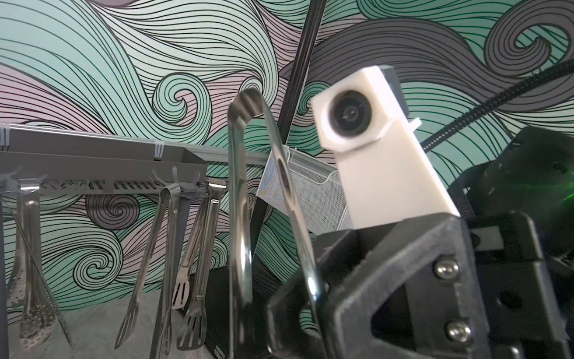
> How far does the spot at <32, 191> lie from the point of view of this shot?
240 millimeters
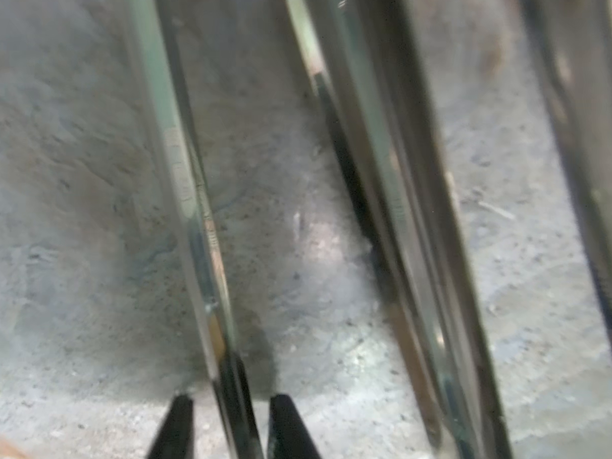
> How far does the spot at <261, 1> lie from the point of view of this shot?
62 millimeters
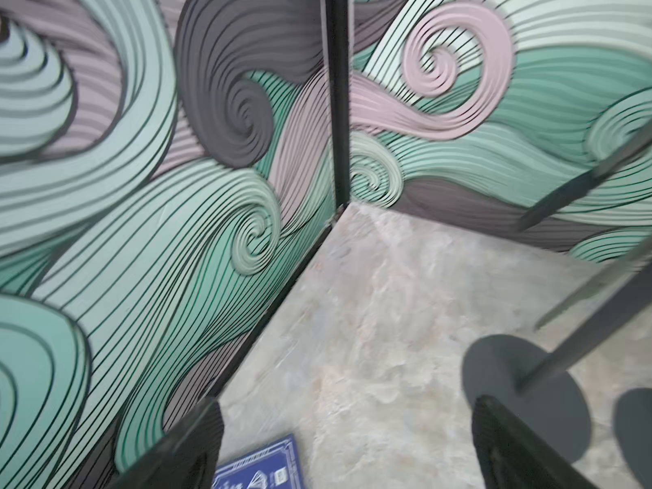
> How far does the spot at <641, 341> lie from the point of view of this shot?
344 millimeters
